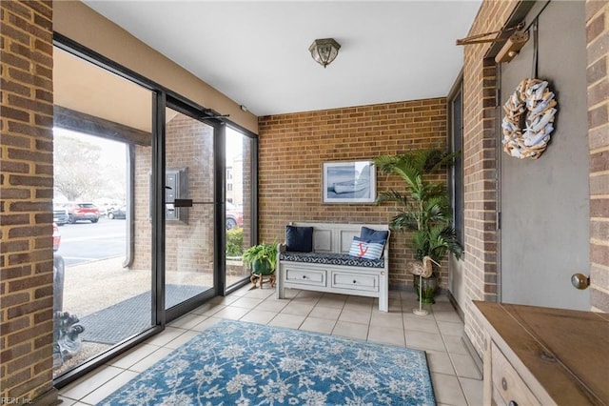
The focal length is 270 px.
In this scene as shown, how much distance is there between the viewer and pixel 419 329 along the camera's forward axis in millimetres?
2570

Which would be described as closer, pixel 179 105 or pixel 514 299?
pixel 514 299

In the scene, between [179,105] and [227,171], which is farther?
[227,171]

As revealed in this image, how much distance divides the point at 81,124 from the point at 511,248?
310 cm

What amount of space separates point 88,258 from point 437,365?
9.23 feet

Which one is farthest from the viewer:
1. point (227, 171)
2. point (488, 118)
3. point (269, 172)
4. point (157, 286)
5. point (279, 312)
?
point (269, 172)

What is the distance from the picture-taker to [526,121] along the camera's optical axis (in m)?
1.36

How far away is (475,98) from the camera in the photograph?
209cm

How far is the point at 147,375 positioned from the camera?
6.05ft

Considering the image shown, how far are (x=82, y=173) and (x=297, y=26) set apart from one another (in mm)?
2032

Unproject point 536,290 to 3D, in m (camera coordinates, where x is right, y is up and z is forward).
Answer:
(1.18, -0.44, 1.37)

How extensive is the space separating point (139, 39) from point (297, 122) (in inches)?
91.6

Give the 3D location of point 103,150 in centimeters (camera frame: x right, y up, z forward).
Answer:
(-167, 44, 222)

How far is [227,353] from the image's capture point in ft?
6.99

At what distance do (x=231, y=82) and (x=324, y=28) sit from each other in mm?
1434

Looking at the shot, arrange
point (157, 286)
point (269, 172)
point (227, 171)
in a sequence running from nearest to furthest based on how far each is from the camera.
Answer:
point (157, 286) < point (227, 171) < point (269, 172)

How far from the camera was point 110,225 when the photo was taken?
7.66 ft

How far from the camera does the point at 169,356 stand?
6.82ft

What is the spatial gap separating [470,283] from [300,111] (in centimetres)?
322

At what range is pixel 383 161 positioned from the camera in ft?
11.1

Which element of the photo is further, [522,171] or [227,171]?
[227,171]

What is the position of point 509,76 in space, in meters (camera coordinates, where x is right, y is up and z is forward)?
(1.28, 0.79, 1.68)

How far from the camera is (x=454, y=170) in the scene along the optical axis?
10.9ft
